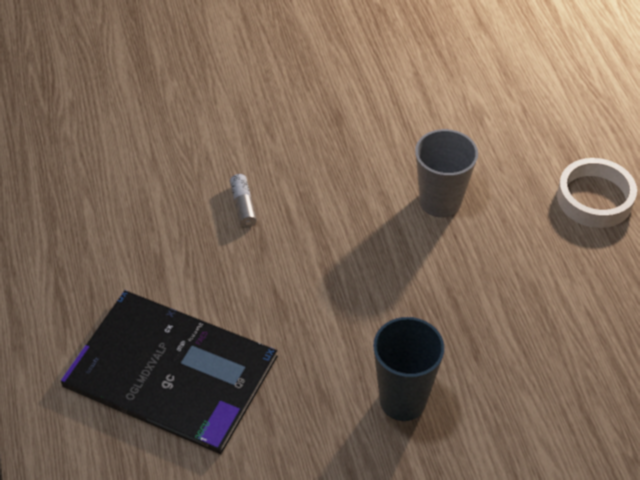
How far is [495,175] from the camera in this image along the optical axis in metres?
1.407

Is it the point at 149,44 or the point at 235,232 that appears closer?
the point at 235,232

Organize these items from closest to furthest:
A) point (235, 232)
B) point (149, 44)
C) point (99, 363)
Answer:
point (99, 363) < point (235, 232) < point (149, 44)

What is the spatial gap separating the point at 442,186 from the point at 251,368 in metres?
0.309

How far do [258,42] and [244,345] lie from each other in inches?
19.99

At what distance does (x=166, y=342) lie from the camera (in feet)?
4.062

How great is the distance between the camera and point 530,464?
115.8 centimetres

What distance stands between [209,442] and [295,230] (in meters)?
0.303

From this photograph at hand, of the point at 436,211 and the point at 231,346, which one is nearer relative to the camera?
the point at 231,346

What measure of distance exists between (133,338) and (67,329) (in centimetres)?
8.1

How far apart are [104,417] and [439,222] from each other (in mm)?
458

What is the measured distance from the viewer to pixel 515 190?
139.1 centimetres

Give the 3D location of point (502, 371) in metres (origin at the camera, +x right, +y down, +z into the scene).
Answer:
(0.199, 0.143, 1.228)

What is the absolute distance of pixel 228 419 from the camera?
1.178 metres

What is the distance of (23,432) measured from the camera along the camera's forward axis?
1.183m

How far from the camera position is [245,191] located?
136.5 cm

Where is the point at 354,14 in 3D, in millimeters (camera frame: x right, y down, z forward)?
(49, -319, 1598)

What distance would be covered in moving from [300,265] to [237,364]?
15.9 centimetres

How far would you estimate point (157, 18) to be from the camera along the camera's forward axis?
1594 mm

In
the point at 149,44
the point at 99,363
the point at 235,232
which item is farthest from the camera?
the point at 149,44

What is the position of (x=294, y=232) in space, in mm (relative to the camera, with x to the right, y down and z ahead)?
(-31, -9, 1351)

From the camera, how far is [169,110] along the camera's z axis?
1.480 meters

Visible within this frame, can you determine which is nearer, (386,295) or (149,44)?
(386,295)
